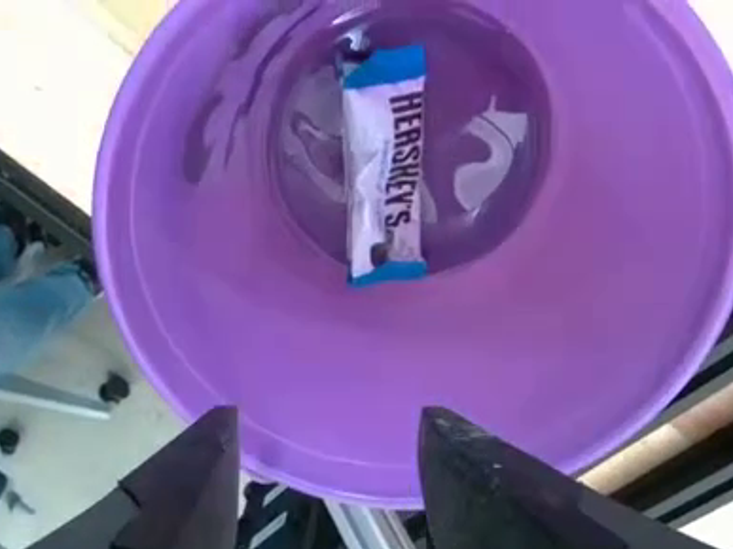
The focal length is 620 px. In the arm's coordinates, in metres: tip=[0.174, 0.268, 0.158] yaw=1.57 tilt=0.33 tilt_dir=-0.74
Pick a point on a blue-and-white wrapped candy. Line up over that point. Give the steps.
Blue-and-white wrapped candy: at (383, 161)
Going straight down, the gripper lands at: (405, 172)
Offset right in the picture ~ -0.008 m
Offset up in the picture ~ 0.004 m
Picture right, in the arm's axes = (cos(yaw), sin(yaw)) = (cos(1.57), sin(1.57)) = (0.001, 1.000)
Picture up, in the arm's axes = (-sin(yaw), cos(yaw)) = (-1.000, 0.001)
Move = offset right * picture right + offset up * picture up = -0.008 * (0.001, 1.000) + 0.004 * (-1.000, 0.001) = (-0.004, -0.008) m
New position = tip + move = (0.174, 0.268) + (-0.004, -0.008) = (0.170, 0.260) m
Distance to move = sqrt((-0.004)**2 + (-0.008)**2) = 0.009 m
Lined up before moving (within 0.02 m)? 0.009 < 0.02, so yes
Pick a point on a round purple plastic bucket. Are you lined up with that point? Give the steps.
Round purple plastic bucket: at (631, 379)
Going straight down, the gripper lands at: (405, 172)
Offset right in the picture ~ 0.065 m
Offset up in the picture ~ -0.018 m
Picture right, in the arm's axes = (cos(yaw), sin(yaw)) = (cos(1.57), sin(1.57)) = (0.001, 1.000)
Picture up, in the arm's axes = (-sin(yaw), cos(yaw)) = (-1.000, 0.001)
Move = offset right * picture right + offset up * picture up = 0.065 * (0.001, 1.000) + (-0.018) * (-1.000, 0.001) = (0.018, 0.065) m
New position = tip + move = (0.174, 0.268) + (0.018, 0.065) = (0.192, 0.333) m
Distance to move = sqrt(0.018**2 + 0.065**2) = 0.067 m
Lined up (within 0.02 m)? 0.067 >= 0.02, so no
